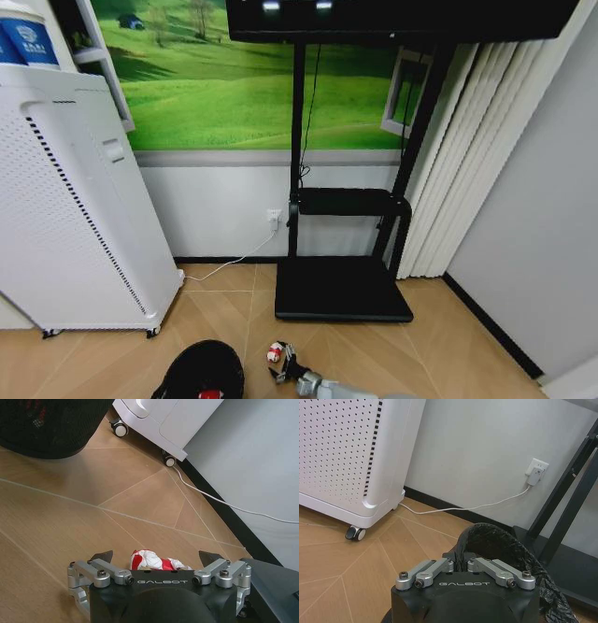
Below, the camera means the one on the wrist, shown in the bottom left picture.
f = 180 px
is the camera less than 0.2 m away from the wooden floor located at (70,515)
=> No.
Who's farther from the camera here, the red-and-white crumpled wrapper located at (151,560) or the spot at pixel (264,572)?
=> Given the red-and-white crumpled wrapper located at (151,560) and the spot at pixel (264,572), the farther one from the lens is the spot at pixel (264,572).
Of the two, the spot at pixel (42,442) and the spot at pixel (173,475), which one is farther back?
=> Of the spot at pixel (42,442) and the spot at pixel (173,475), the one sitting further away is the spot at pixel (173,475).
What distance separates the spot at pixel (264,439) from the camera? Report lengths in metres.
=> The depth at the spot at pixel (264,439) is 0.758 m.
